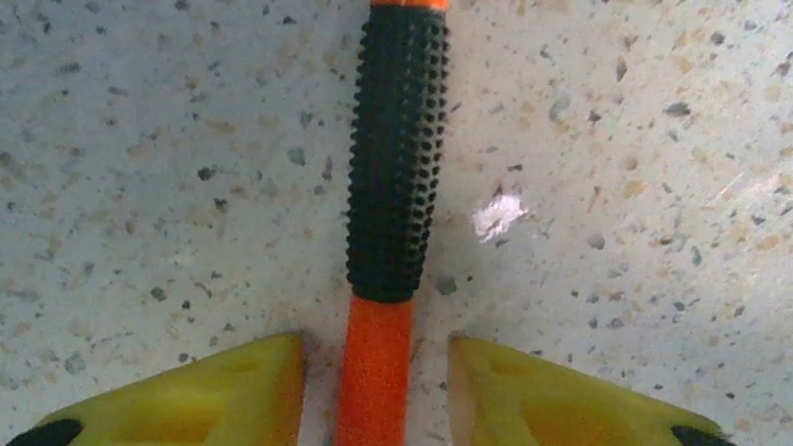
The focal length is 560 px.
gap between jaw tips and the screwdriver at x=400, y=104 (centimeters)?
Roughly 4.5 cm

